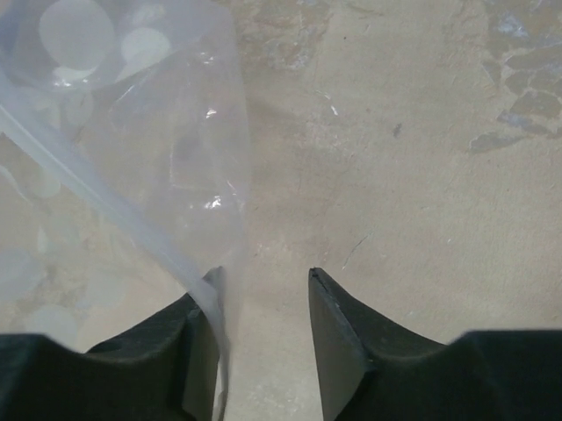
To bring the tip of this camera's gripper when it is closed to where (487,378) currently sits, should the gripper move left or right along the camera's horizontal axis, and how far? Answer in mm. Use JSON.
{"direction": "right", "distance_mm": 27}

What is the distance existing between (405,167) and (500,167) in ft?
0.21

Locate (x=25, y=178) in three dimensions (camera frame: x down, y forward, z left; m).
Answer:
(-0.035, 0.411, 0.283)

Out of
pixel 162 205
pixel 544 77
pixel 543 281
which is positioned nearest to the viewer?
pixel 543 281

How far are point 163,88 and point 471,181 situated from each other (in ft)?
0.93

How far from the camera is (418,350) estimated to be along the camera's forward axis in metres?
0.07

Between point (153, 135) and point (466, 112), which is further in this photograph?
point (153, 135)

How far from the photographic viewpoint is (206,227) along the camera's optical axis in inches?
13.00

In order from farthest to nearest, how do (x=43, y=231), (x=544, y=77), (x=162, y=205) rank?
(x=43, y=231)
(x=162, y=205)
(x=544, y=77)

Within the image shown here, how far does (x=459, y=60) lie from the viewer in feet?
0.95

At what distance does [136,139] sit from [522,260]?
33.8cm

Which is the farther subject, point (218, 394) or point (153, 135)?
point (153, 135)

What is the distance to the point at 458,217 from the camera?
272 millimetres

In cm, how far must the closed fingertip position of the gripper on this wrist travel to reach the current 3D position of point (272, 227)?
16.6

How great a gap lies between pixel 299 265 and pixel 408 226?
8.7 centimetres

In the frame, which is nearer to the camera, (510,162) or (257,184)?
(510,162)

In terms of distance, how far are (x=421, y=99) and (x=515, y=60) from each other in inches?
2.67

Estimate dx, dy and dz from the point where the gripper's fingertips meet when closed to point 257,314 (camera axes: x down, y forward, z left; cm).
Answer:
(5.5, 15.6, 1.3)

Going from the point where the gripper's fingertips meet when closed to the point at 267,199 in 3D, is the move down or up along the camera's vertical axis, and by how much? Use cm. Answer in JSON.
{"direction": "up", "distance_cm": 3.7}

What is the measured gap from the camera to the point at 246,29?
1.167 ft

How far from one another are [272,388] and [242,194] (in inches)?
6.18

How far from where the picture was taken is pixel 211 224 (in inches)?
12.96

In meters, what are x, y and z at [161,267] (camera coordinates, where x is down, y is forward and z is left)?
(0.051, 0.333, 0.106)

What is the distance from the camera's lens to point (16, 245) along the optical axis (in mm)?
398

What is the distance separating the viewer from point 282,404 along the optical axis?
0.29 m

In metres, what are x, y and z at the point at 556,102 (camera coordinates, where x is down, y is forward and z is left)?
(-0.075, 0.266, -0.189)

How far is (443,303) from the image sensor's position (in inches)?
10.43
